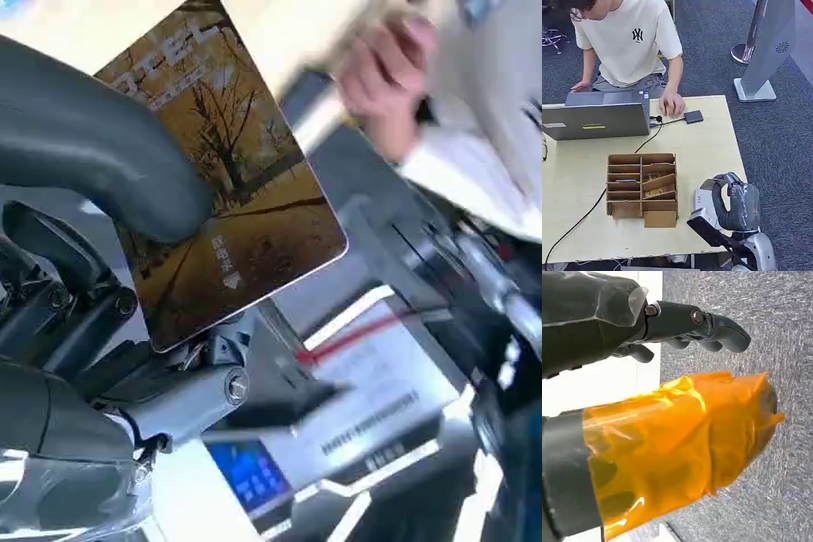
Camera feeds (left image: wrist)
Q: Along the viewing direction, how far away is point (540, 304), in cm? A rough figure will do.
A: Around 189 cm
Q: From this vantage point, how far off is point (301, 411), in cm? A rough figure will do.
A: Around 141 cm
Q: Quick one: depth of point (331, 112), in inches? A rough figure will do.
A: Around 23 in
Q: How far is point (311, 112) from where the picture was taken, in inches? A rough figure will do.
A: Around 21 in
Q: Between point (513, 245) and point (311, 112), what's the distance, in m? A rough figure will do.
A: Around 1.72 m
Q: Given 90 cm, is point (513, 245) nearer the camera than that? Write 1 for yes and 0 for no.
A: 0
